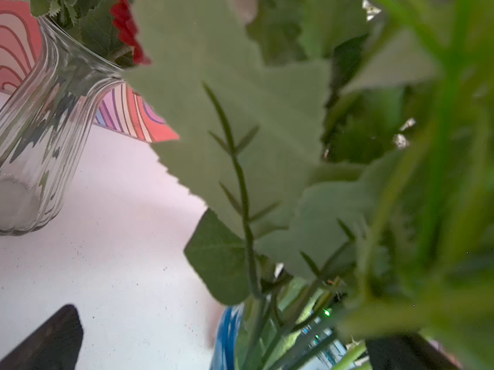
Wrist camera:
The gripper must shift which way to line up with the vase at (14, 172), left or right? Left.
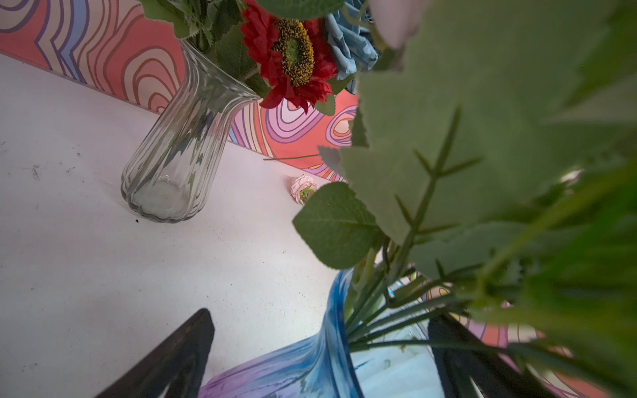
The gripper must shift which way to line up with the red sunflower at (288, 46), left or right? Left.
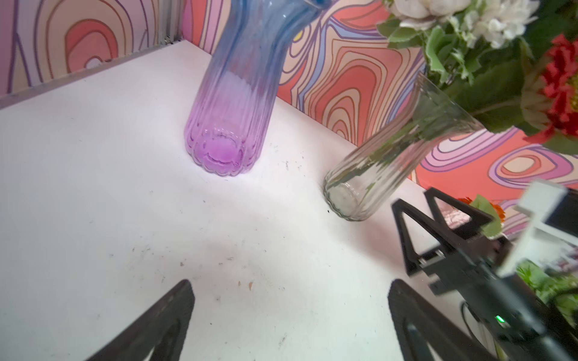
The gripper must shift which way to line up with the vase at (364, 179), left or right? Right.
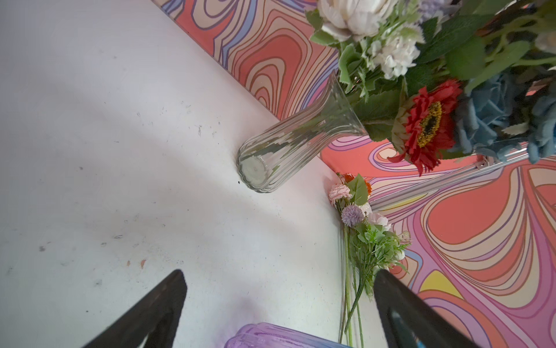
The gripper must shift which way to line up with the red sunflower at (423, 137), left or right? Right.
